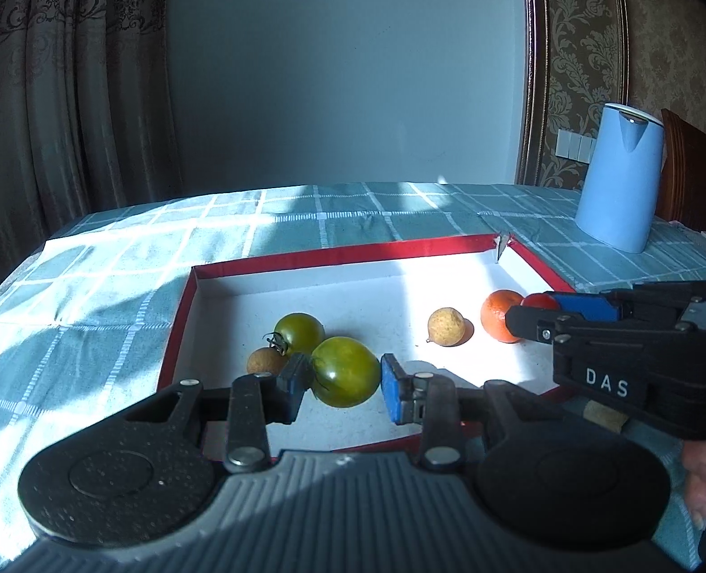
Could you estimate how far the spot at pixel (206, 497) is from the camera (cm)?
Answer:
It's roughly 4.6 centimetres from the lens.
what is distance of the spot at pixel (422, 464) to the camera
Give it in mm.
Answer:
Depth: 61 millimetres.
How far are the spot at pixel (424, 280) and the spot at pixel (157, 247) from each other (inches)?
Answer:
My estimate is 12.9 inches.
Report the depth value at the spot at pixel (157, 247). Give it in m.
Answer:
Close to 0.375 metres.
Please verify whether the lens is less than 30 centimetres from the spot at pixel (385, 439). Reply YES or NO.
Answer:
YES
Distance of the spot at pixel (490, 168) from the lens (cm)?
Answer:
Somewhere near 100.8 centimetres.
